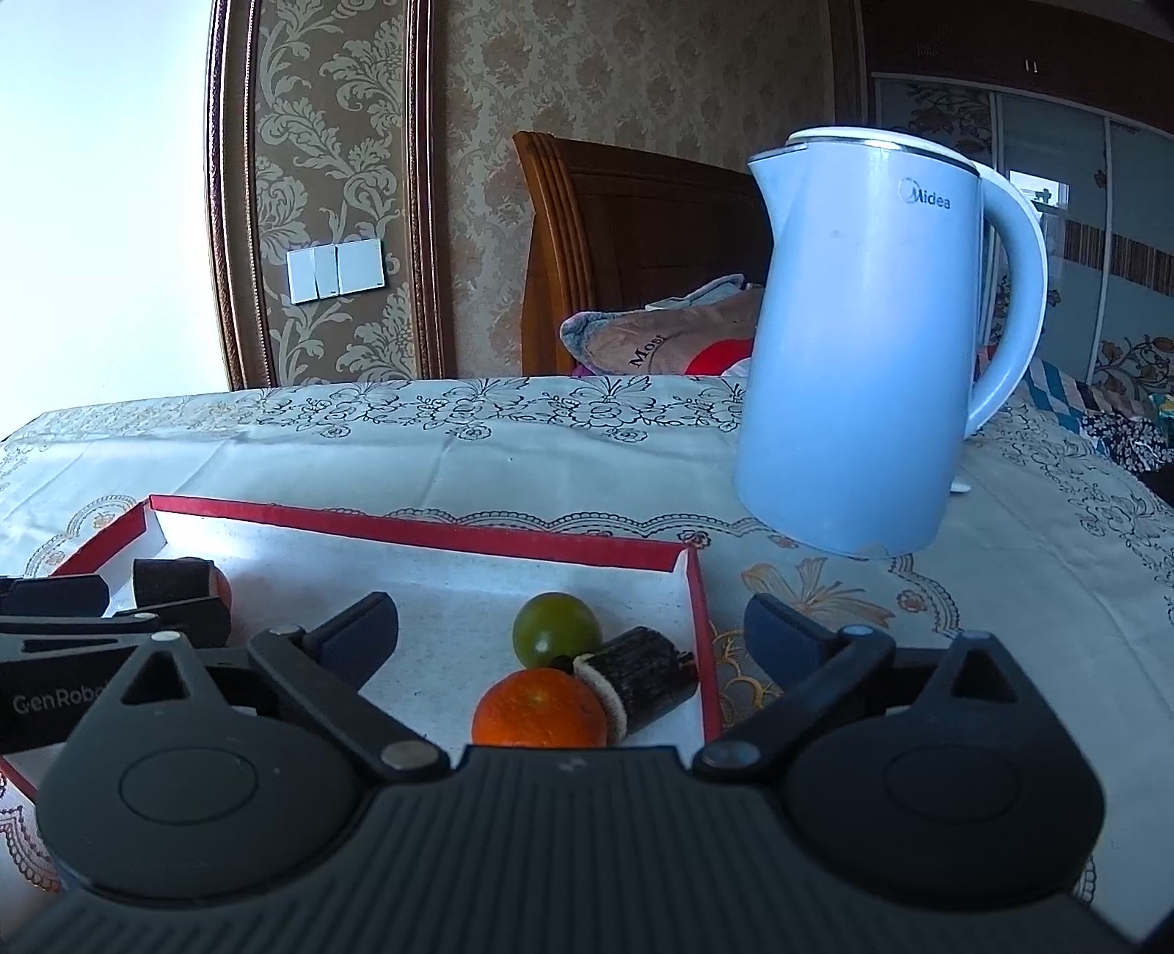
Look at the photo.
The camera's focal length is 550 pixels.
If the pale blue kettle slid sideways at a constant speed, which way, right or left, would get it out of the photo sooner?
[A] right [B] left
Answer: A
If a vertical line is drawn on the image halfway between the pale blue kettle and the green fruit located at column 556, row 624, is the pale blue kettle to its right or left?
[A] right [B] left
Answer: A
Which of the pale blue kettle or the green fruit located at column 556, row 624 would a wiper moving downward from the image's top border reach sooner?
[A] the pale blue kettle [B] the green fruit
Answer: A
